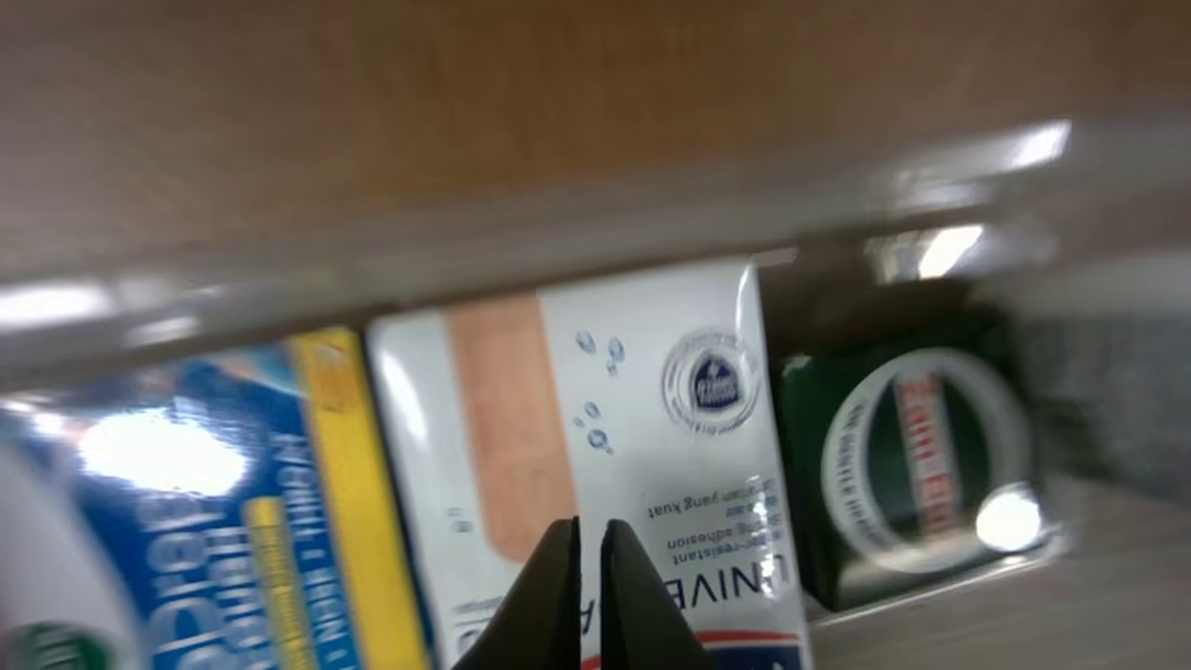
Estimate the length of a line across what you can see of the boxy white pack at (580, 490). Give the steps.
True size ≈ 7.8 cm
Endpoints: (408, 515), (778, 462)
Apparent size = √((778 − 408)² + (515 − 462)²) = 374 px
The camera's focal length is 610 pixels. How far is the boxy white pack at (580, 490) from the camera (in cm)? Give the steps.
Depth = focal length × true size / apparent size = 610 × 7.8 / 374 = 12.7 cm
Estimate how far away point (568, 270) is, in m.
0.162
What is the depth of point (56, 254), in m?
0.143
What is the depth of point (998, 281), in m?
0.181
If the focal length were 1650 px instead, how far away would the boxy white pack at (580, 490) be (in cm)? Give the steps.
Depth = focal length × true size / apparent size = 1650 × 7.8 / 374 = 34.4 cm
